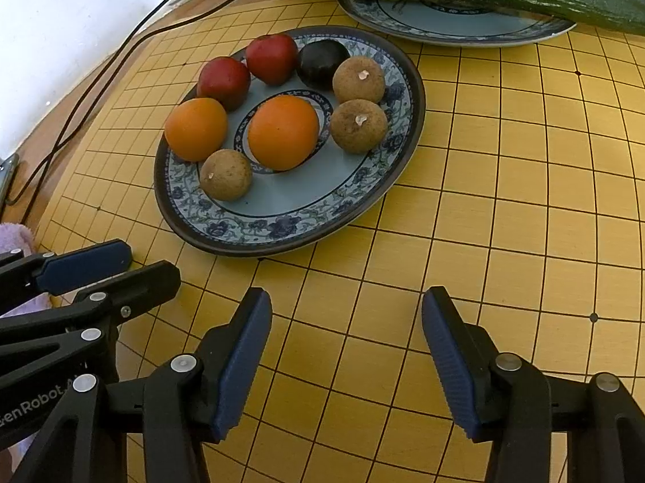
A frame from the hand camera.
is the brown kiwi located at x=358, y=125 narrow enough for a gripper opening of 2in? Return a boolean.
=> True
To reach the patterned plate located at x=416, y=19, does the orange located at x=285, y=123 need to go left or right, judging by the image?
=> Right.
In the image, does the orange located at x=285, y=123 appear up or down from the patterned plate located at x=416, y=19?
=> Down.
